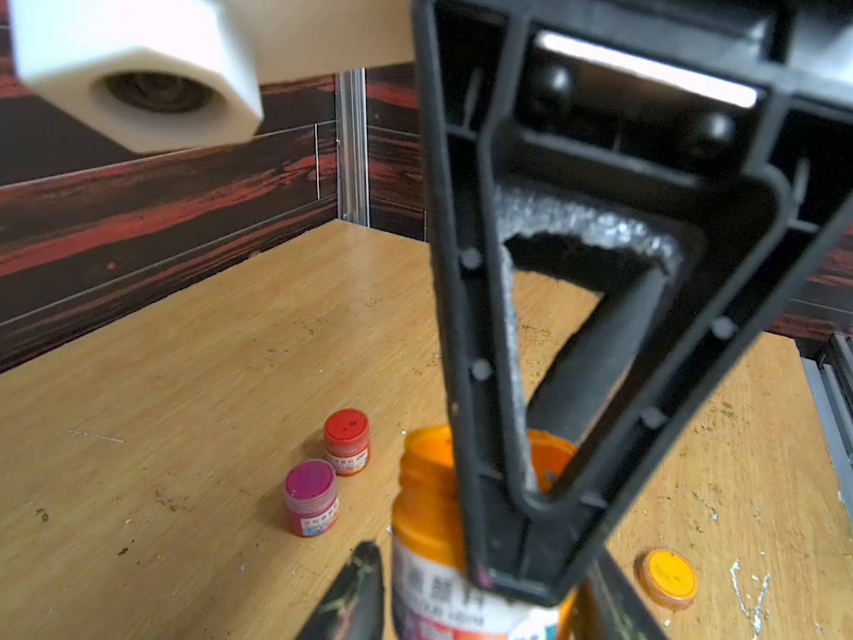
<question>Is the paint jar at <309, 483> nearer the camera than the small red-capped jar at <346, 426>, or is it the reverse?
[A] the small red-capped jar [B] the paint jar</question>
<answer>B</answer>
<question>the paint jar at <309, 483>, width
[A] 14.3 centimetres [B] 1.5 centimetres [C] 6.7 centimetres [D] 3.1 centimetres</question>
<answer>D</answer>
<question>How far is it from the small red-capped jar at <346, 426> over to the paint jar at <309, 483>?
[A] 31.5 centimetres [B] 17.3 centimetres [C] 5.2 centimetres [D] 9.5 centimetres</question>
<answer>C</answer>
